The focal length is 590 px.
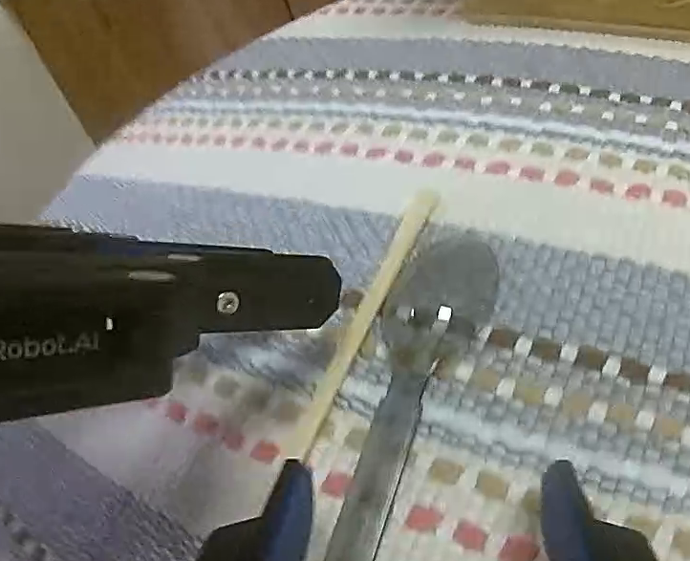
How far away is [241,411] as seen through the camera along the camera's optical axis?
0.175 metres

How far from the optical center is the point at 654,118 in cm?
19.8

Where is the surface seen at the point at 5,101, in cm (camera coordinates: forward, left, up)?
(64.7, 44.5, 23.7)

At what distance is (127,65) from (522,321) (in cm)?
64.5

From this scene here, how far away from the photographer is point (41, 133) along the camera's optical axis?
71.3 cm

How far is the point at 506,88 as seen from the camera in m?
0.236

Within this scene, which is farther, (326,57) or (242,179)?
(326,57)

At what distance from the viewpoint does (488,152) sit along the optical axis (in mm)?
213

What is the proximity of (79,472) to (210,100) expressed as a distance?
8.35 inches

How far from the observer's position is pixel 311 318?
5.82 inches

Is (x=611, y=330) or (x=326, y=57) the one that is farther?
(x=326, y=57)

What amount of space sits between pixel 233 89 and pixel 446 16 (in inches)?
4.82

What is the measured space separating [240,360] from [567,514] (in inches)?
4.69

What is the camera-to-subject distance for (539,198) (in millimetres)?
190

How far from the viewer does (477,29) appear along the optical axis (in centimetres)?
27.8

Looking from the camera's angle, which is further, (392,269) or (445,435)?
(392,269)

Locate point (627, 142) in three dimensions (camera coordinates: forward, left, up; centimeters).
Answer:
(19.4, -10.1, 5.3)

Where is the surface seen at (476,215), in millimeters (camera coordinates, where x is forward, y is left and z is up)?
(194, -44, 22)

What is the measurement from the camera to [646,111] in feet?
0.665

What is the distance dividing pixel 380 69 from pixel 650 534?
23.7cm

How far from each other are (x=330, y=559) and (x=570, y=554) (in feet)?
0.222

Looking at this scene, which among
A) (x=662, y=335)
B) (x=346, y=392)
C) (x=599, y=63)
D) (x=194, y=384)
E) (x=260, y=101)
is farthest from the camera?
(x=260, y=101)

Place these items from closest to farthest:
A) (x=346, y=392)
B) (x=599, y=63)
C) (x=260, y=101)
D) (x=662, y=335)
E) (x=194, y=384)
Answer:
(x=662, y=335)
(x=346, y=392)
(x=194, y=384)
(x=599, y=63)
(x=260, y=101)
